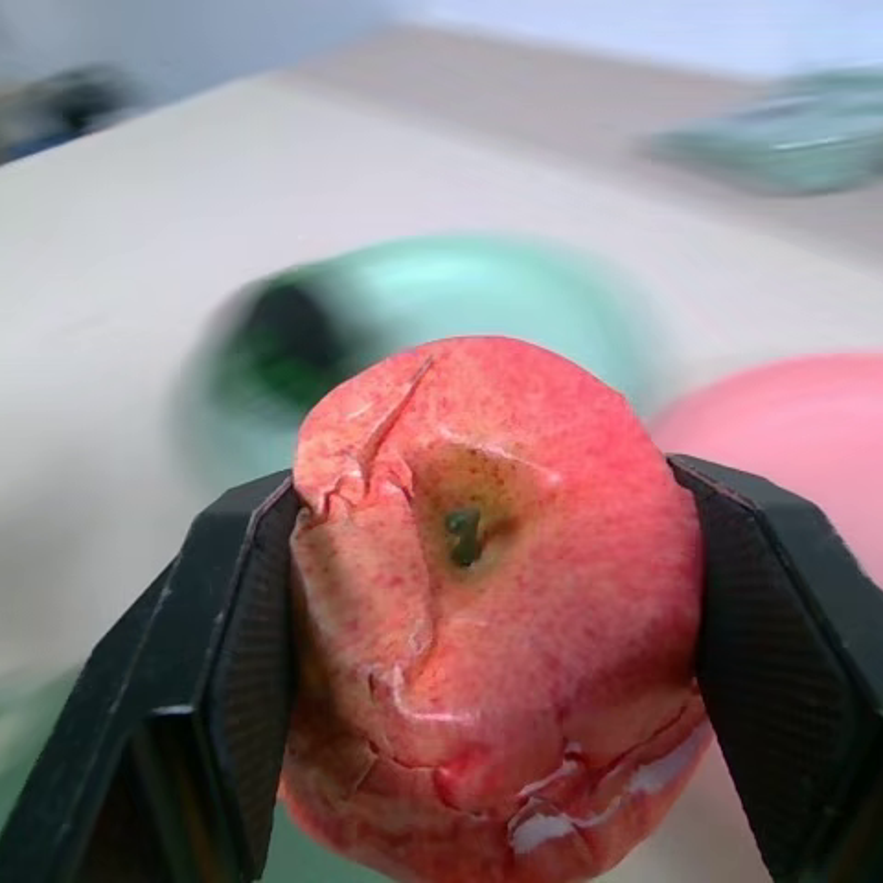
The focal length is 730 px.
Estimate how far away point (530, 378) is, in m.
0.10
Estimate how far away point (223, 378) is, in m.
0.30
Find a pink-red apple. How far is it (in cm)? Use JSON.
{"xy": [499, 722], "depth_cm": 7.2}
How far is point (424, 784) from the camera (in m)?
0.07
